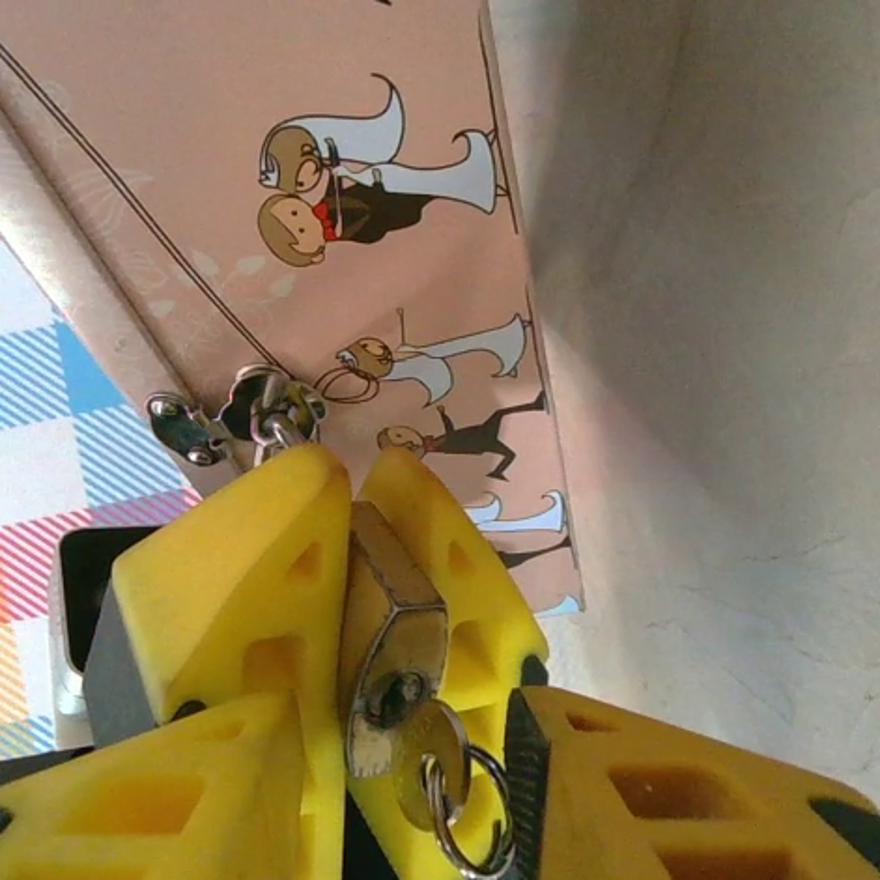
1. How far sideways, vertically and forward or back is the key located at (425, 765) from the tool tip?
0.1 inches to the right, 0.3 inches down, 0.0 inches forward
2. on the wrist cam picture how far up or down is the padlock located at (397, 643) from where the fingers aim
0.4 inches up
